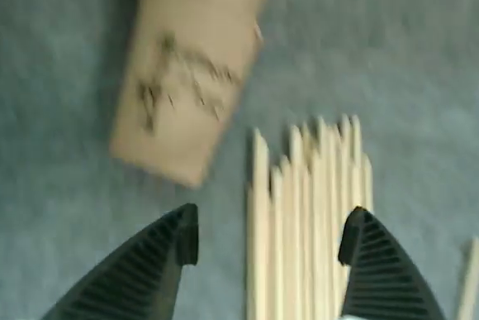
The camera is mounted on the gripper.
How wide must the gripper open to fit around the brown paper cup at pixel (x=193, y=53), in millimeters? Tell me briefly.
62 millimeters wide.
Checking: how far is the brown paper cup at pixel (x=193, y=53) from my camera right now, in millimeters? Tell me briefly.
Roughly 194 millimeters.
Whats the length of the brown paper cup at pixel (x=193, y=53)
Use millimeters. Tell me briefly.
91 millimeters, roughly.
